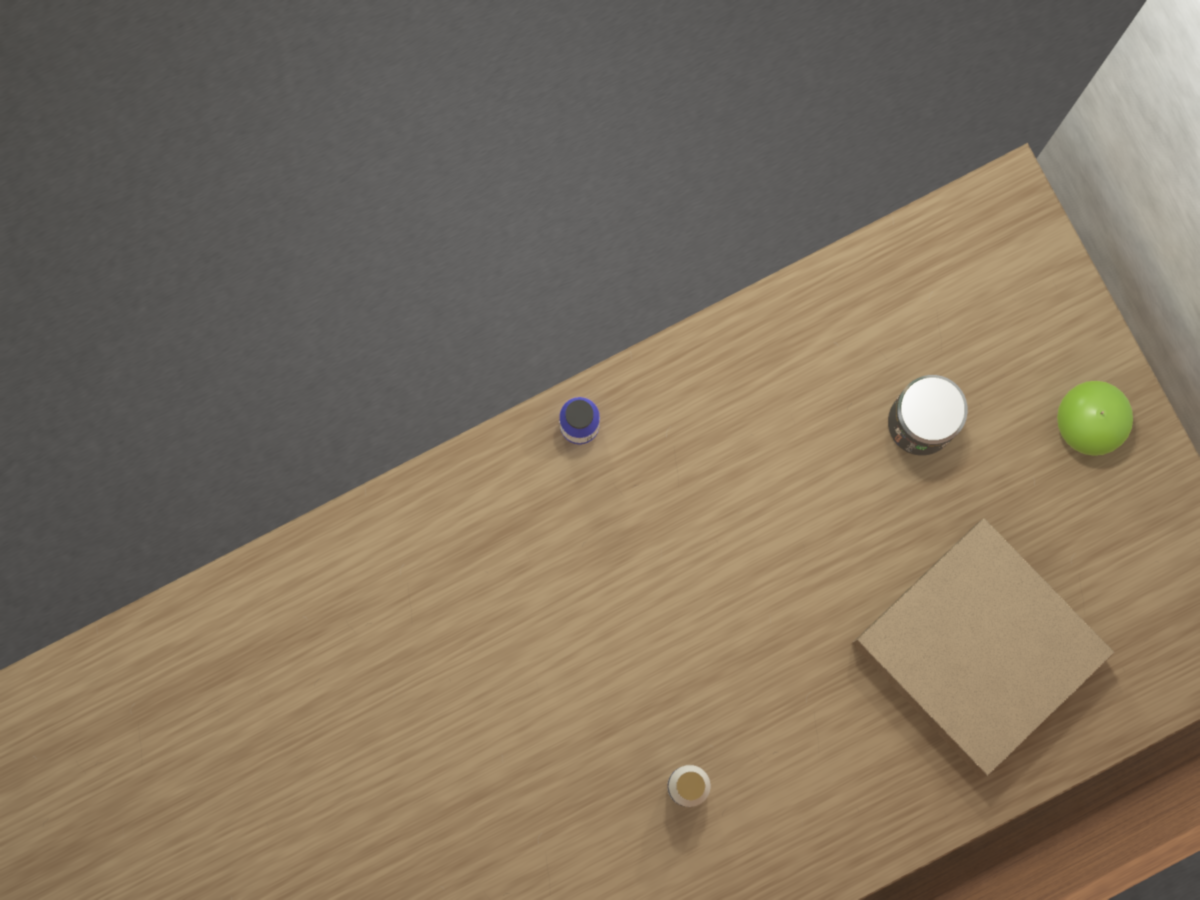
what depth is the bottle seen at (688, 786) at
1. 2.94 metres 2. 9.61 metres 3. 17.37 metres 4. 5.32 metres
1.
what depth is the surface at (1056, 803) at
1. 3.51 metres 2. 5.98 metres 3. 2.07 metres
1.
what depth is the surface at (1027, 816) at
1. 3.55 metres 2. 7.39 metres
1.
